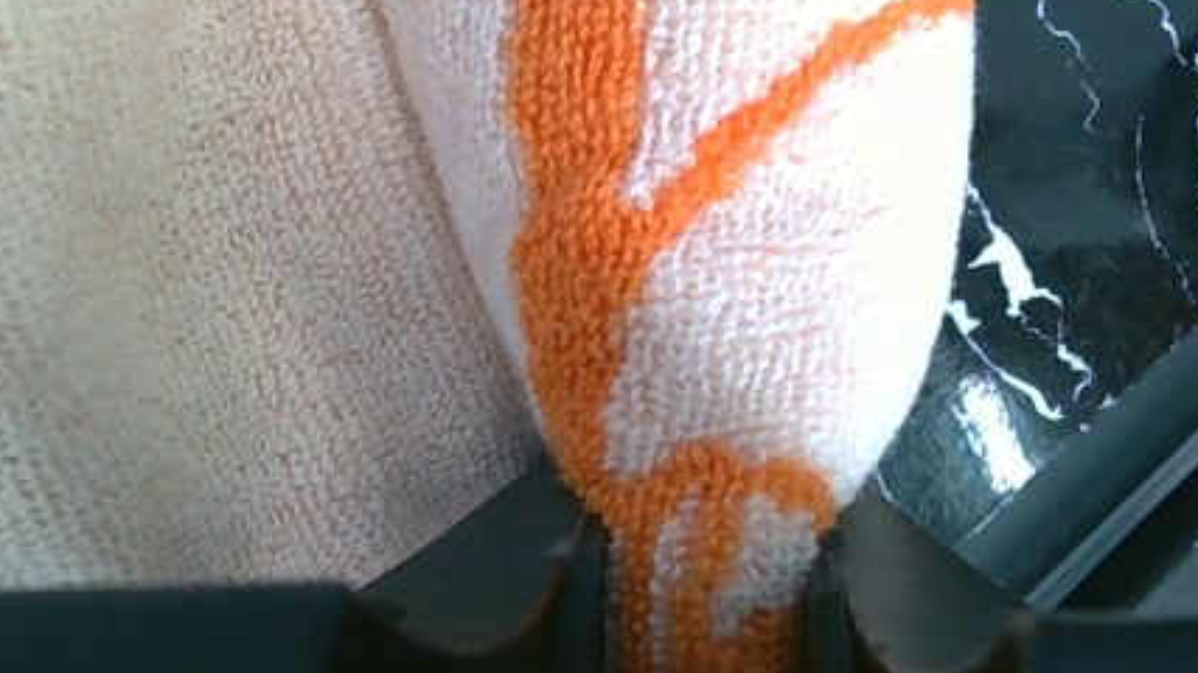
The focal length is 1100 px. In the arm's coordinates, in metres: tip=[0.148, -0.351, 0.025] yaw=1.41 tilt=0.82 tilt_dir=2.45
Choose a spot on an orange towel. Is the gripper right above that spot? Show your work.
Orange towel: at (635, 110)
Going straight down, the gripper lands at: (667, 403)
Error right in the picture ≈ -0.024 m
Error up in the picture ≈ 0.044 m
Picture right, in the arm's axes = (cos(yaw), sin(yaw)) = (cos(1.41), sin(1.41)) = (0.160, 0.987)
Picture up, in the arm's axes = (-sin(yaw), cos(yaw)) = (-0.987, 0.160)
Move = error right × picture right + error up × picture up = -0.024 × (0.160, 0.987) + 0.044 × (-0.987, 0.160) = (-0.047, -0.017) m
New position = tip + move = (0.148, -0.351) + (-0.047, -0.017) = (0.101, -0.368) m
Distance to move = √((-0.047)² + (-0.017)²) = 0.050 m
Lined up (within 0.02 m)? 0.050 ≥ 0.02, so no
